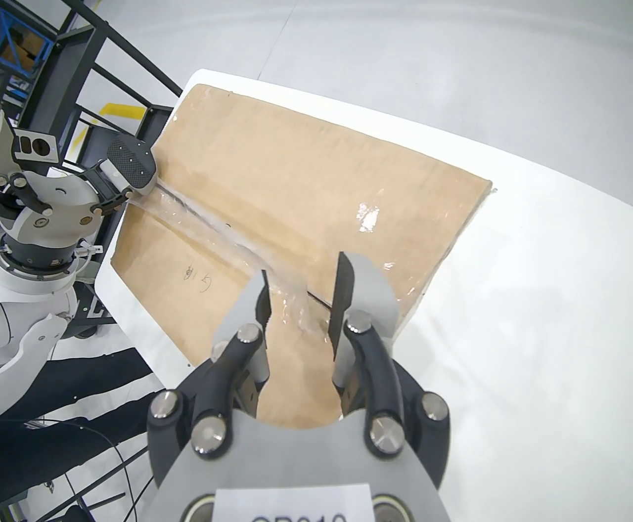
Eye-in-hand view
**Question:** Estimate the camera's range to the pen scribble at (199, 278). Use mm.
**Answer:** 227 millimeters.

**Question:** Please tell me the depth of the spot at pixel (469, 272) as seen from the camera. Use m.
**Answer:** 0.277 meters.

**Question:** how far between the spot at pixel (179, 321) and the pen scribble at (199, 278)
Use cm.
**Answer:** 4.4 centimeters.

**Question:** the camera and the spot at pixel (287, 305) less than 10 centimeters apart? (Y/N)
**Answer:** N.

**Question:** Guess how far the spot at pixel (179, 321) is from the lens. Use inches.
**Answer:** 8.9 inches.

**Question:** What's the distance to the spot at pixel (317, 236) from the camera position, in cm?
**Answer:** 18.5 centimeters.

